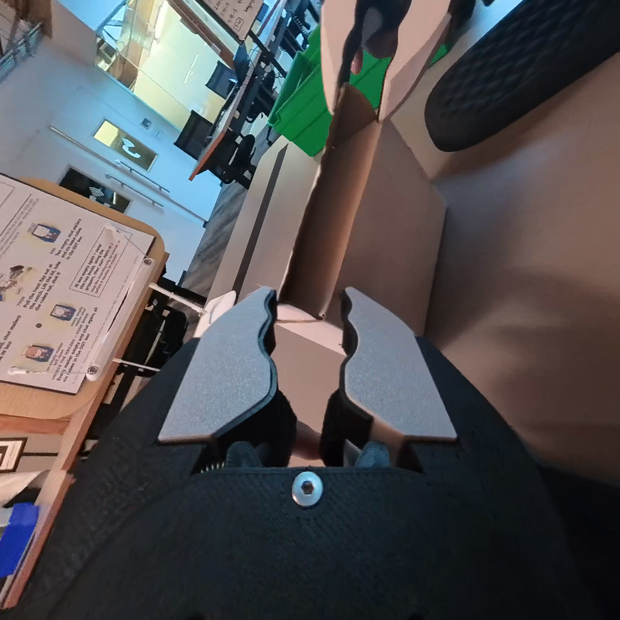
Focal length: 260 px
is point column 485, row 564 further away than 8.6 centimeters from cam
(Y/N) N
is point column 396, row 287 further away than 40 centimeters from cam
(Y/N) N
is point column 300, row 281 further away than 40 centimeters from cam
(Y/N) N
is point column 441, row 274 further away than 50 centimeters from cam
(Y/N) N
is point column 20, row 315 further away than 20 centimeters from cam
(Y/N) Y
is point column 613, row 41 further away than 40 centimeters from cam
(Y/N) N
